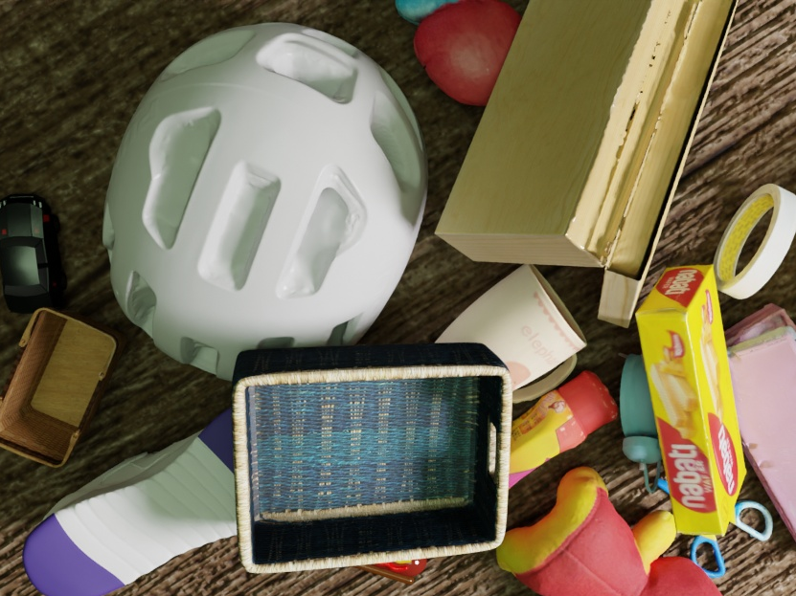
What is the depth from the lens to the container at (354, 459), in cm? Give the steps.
Edge pixels: (234, 457), (509, 457)
Real size parallel to the image plane ≈ 19.7 cm
Size in pixels = 509 - 234 = 275 px
Focal length ≈ 880 px
Depth = focal length × real size / size in pixels = 880 × 19.7 / 275 = 63.0 cm
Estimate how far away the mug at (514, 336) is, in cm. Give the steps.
Edge pixels: (442, 342), (530, 264)
Real size parallel to the image plane ≈ 9.6 cm
Size in pixels = √((530 - 442)² + (342 - 264)²) = 118 px
Depth = focal length × real size / size in pixels = 880 × 9.6 / 118 = 71.6 cm
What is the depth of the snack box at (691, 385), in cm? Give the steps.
Edge pixels: (671, 268), (713, 537)
Real size parallel to the image plane ≈ 21.7 cm
Size in pixels = √((713 - 671)² + (537 - 268)²) = 272 px
Depth = focal length × real size / size in pixels = 880 × 21.7 / 272 = 70.2 cm
